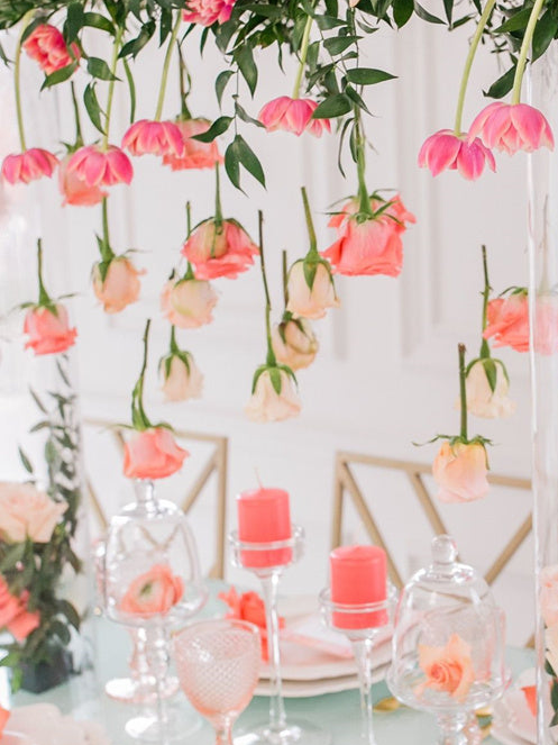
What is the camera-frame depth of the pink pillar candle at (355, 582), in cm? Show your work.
Edges: (359, 545), (359, 630)
True size across the view ≈ 9.5 cm
Apparent size = 630 - 545 = 85 px
Focal length ≈ 1470 px
Distance from the camera = focal length × true size / apparent size = 1470 × 9.5 / 85 = 164.3 cm
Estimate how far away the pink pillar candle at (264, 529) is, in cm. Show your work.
Edges: (264, 487), (264, 570)
True size across the view ≈ 9.9 cm
Apparent size = 570 - 487 = 83 px
Distance from the camera = focal length × true size / apparent size = 1470 × 9.9 / 83 = 175.3 cm
